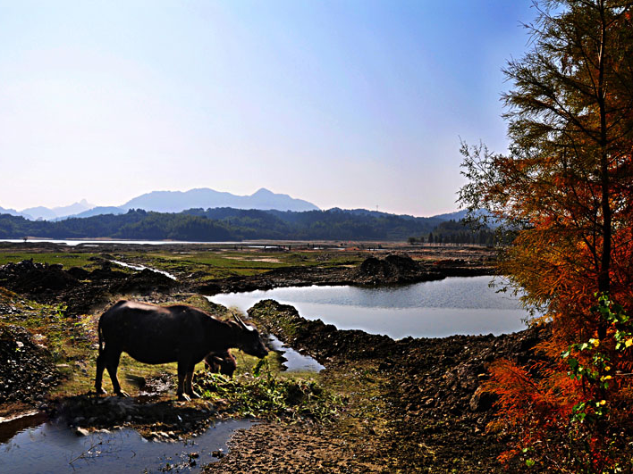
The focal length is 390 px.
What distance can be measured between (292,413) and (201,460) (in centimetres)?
360

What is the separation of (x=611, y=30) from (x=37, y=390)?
641 inches

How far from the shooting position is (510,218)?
11.0 m

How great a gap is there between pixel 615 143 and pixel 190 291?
39994 millimetres

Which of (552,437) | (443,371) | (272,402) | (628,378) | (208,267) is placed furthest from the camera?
(208,267)

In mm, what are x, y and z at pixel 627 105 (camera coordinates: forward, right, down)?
(8534, 6635, -2809)

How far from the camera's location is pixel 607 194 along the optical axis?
27.6 ft

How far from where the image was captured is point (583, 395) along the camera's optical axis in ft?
25.9

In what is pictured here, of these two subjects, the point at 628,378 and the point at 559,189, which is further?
the point at 559,189

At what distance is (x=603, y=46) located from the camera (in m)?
8.49

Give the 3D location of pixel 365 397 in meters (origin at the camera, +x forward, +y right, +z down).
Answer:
(13.67, 1.70, 5.67)

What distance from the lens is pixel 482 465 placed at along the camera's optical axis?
8.68m

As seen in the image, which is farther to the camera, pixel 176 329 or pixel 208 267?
pixel 208 267

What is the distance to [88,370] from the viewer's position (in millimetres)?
11567

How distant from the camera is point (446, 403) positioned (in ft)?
40.1

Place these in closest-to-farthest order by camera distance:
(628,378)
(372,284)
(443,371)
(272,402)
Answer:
(628,378)
(272,402)
(443,371)
(372,284)

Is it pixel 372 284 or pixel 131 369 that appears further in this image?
pixel 372 284

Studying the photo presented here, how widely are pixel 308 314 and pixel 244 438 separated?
24.2 meters

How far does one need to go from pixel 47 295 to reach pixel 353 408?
29.9 meters

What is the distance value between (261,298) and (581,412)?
38349 millimetres

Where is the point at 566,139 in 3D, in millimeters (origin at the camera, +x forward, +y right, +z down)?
(9141, 5748, -2243)

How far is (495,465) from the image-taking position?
865 centimetres

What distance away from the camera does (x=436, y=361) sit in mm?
16737
